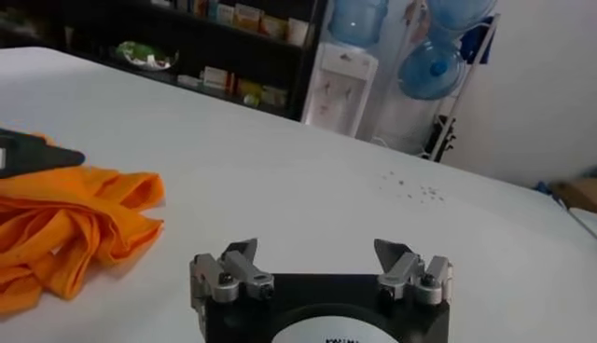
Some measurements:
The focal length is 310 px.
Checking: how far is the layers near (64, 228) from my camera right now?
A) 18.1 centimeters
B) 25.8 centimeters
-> B
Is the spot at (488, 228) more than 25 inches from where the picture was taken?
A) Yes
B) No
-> B
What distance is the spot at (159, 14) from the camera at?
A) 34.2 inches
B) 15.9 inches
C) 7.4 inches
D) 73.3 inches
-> D
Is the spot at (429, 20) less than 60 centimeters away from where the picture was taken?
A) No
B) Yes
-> A
